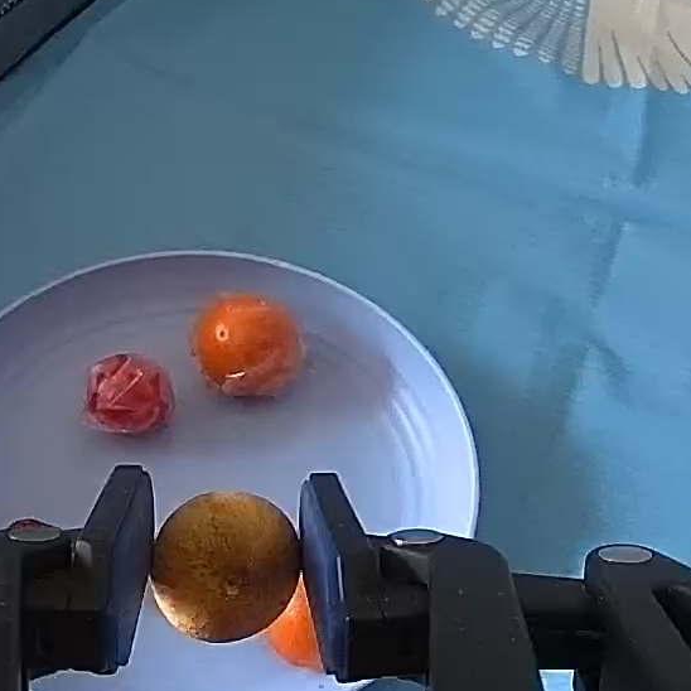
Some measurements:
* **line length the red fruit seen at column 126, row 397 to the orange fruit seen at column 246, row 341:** 4.9 centimeters
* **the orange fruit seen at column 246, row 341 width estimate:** 4.1 centimeters
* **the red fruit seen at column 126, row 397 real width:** 3.1 centimeters
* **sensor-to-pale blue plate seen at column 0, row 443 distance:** 34.3 centimeters
